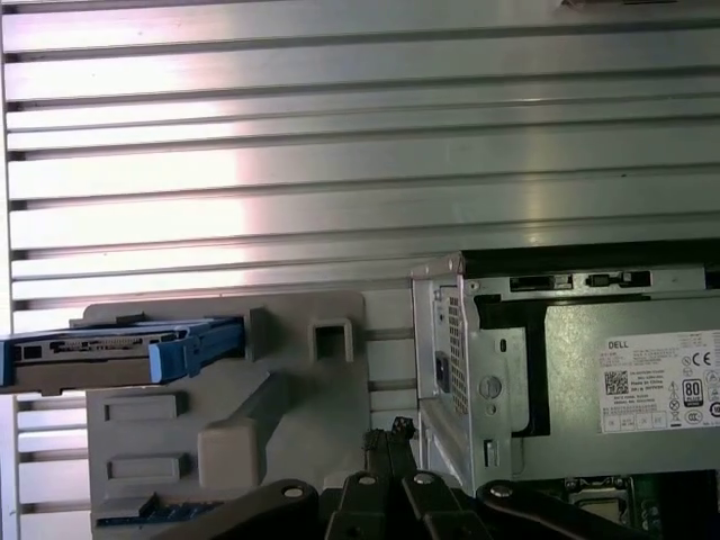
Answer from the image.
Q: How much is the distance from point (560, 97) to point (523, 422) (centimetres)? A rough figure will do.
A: ~28cm
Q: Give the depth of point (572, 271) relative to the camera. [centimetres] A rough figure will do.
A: Roughly 18cm from the viewpoint.
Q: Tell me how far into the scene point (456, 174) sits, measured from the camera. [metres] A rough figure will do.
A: Roughly 0.35m from the viewpoint.
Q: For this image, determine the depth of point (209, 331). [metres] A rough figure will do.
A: 0.25m.
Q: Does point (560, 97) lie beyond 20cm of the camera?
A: Yes
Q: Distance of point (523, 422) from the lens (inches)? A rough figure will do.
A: 7in, roughly.
